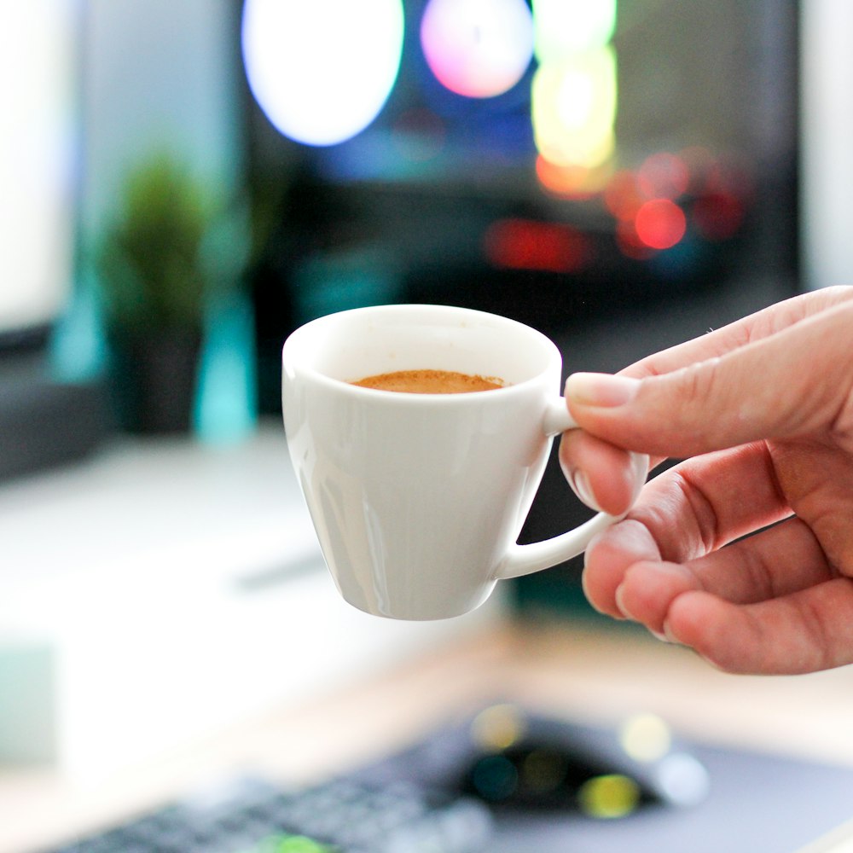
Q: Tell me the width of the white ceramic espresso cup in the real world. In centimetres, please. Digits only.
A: 6.9
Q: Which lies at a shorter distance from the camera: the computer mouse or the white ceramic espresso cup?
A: white ceramic espresso cup
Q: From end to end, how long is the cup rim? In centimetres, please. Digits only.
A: 7.0
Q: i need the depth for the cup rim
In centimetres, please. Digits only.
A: 48.1
